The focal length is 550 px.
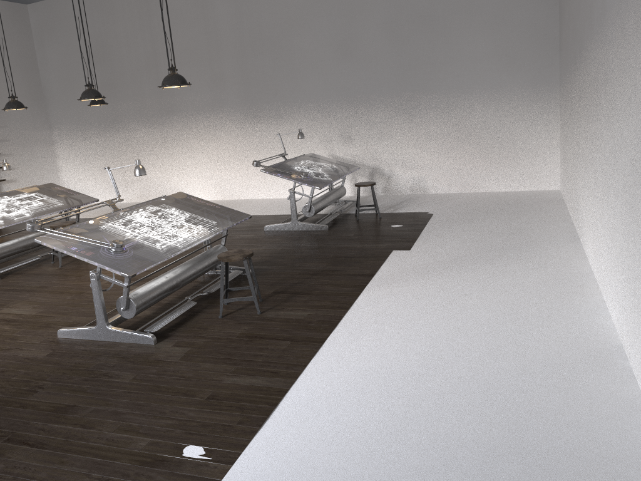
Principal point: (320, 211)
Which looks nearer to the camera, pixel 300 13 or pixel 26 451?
pixel 26 451

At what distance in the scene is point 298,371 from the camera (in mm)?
3734

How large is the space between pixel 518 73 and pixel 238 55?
16.5 feet

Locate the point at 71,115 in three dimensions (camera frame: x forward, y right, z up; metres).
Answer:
(12.03, -5.41, 2.08)

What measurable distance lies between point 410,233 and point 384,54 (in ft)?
12.7

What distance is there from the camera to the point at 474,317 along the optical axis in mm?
4350

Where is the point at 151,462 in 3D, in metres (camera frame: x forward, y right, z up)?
(2.90, -0.89, -1.31)

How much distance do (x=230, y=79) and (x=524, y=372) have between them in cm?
853

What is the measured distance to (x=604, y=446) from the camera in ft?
8.87

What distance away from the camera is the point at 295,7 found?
32.5 ft

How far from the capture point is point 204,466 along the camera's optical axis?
2828 millimetres

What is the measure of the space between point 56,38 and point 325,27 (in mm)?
6008

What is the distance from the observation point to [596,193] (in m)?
4.79

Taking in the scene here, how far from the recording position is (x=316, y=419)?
316 cm

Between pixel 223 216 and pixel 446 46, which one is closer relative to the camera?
pixel 223 216

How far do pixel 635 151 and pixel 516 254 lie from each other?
2.83 metres

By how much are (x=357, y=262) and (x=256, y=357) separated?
7.58 feet

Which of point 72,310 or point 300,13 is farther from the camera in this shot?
point 300,13

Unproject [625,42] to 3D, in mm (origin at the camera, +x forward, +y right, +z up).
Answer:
(3392, 1867, 1035)

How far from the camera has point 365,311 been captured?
4682 mm

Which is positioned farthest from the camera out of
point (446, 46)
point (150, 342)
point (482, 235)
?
point (446, 46)

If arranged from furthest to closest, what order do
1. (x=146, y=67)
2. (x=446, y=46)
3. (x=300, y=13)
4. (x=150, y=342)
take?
(x=146, y=67), (x=300, y=13), (x=446, y=46), (x=150, y=342)

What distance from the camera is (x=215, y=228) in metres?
5.41
